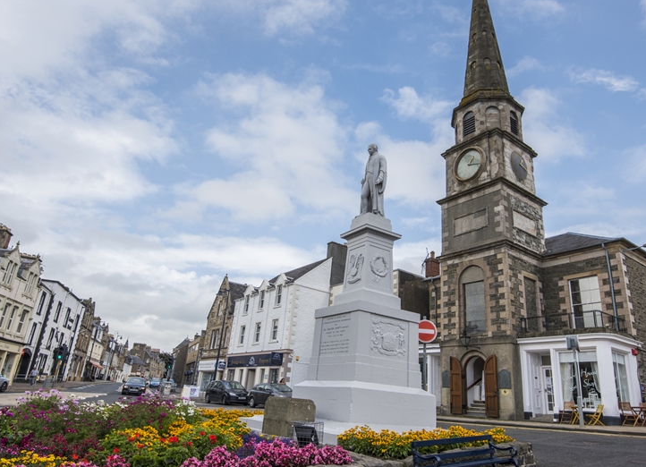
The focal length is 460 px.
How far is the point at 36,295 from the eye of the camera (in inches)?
1521

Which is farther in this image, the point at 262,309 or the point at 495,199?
the point at 262,309

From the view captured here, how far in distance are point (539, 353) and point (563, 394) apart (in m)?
2.17

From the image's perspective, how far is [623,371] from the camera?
22554mm

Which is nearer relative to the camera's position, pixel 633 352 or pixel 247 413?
pixel 247 413

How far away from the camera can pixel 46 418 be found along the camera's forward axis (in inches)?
201

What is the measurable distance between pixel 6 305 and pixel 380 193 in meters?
34.2

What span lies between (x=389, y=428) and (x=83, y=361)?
6733 centimetres

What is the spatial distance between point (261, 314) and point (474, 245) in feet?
67.4

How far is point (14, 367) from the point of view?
118ft

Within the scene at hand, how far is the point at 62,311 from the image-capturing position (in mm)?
47277

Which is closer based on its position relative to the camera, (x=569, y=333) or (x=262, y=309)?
(x=569, y=333)

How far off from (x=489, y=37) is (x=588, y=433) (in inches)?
1097

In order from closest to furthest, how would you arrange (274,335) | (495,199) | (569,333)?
(569,333), (495,199), (274,335)

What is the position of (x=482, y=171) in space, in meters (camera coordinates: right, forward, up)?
(9.62, 28.55, 3.79)

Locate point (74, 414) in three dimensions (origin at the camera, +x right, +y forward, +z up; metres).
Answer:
(-3.11, 5.51, -2.27)

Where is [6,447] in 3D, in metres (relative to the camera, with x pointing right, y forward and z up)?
(-2.87, 3.95, -1.94)

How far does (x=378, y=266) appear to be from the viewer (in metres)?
10.8

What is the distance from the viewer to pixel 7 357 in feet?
114

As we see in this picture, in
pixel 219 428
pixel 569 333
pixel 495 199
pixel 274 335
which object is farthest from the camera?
pixel 274 335

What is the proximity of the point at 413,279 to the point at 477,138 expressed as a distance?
1134cm

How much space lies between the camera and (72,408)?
5766mm

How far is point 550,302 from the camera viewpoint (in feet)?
87.4
